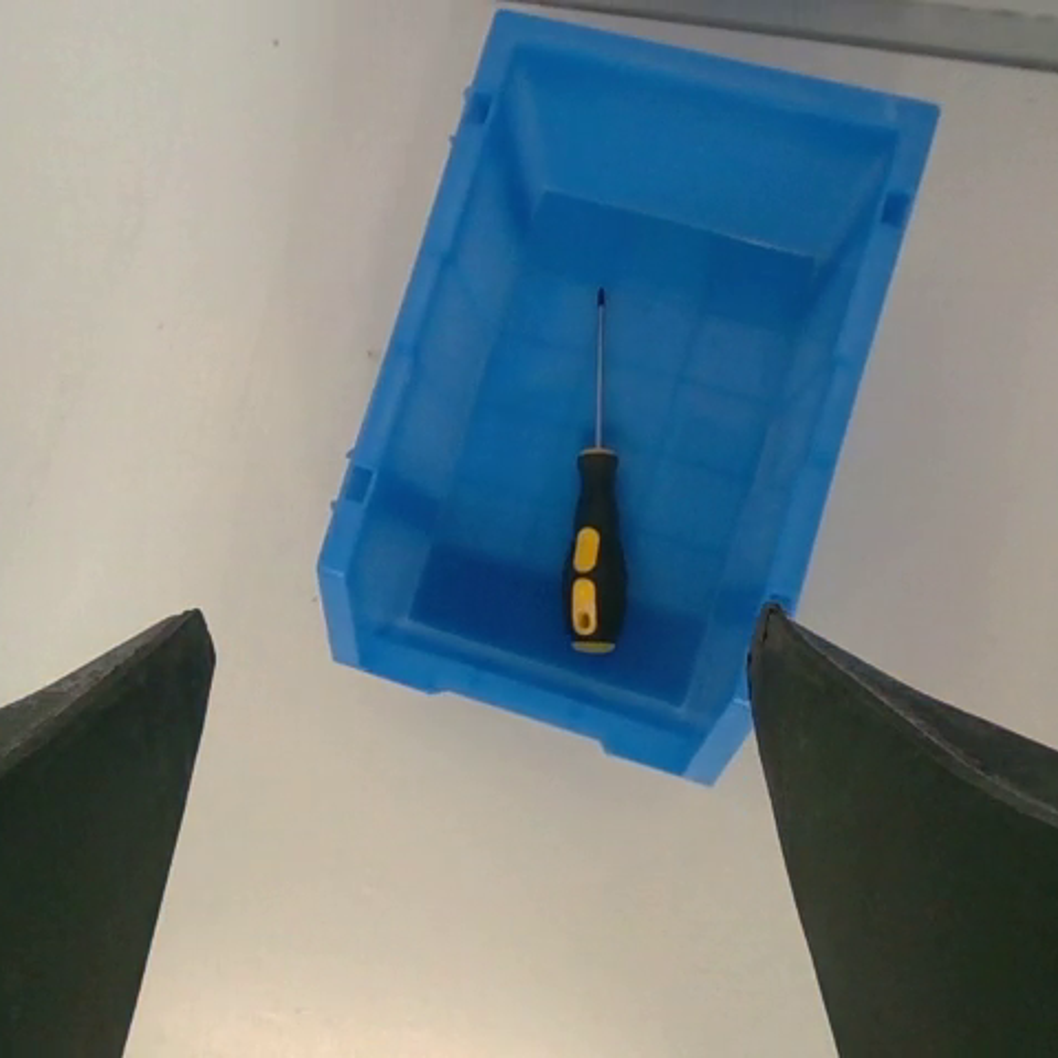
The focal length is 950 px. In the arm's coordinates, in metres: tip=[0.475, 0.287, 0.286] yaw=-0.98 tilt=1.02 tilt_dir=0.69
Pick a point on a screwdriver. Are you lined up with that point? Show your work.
Screwdriver: at (598, 563)
Spot straight below the gripper: (568, 641)
Error right in the image ≈ 0.013 m
Error up in the image ≈ 0.032 m
Image right, in the arm's axes = (cos(yaw), sin(yaw)) = (cos(-0.98), sin(-0.98)) = (0.557, -0.830)
Image up, in the arm's axes = (-sin(yaw), cos(yaw)) = (0.830, 0.557)
Move = error right · image right + error up · image up = 0.013 · (0.557, -0.830) + 0.032 · (0.830, 0.557) = (0.034, 0.007) m
Target = tip + move = (0.475, 0.287) + (0.034, 0.007) = (0.509, 0.294) m
Length of the move = √(0.034² + 0.007²) = 0.035 m
Lined up (within 0.02 m)? 0.035 ≥ 0.02, so no
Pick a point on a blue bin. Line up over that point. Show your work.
Blue bin: at (675, 177)
Spot straight below the gripper: (568, 641)
Error right in the image ≈ 0.046 m
Error up in the image ≈ 0.186 m
Image right, in the arm's axes = (cos(yaw), sin(yaw)) = (cos(-0.98), sin(-0.98)) = (0.557, -0.830)
Image up, in the arm's axes = (-sin(yaw), cos(yaw)) = (0.830, 0.557)
Move = error right · image right + error up · image up = 0.046 · (0.557, -0.830) + 0.186 · (0.830, 0.557) = (0.180, 0.065) m
Target = tip + move = (0.475, 0.287) + (0.180, 0.065) = (0.655, 0.352) m
Length of the move = √(0.180² + 0.065²) = 0.191 m
Already lined up (within 0.02 m)? 0.191 ≥ 0.02, so no
